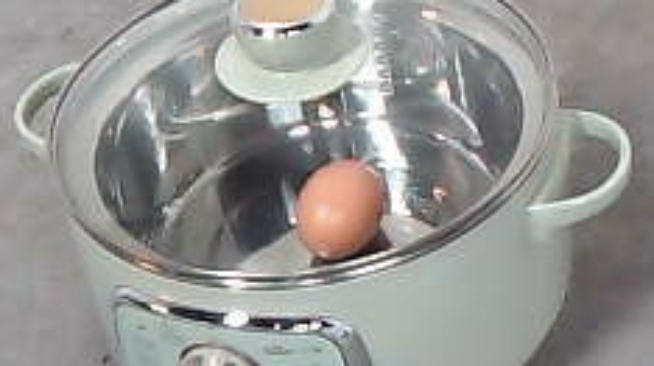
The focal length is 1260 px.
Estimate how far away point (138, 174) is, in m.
0.638
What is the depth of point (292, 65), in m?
0.560
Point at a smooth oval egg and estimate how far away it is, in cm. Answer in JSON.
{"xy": [342, 205], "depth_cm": 63.0}
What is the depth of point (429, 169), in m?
0.662
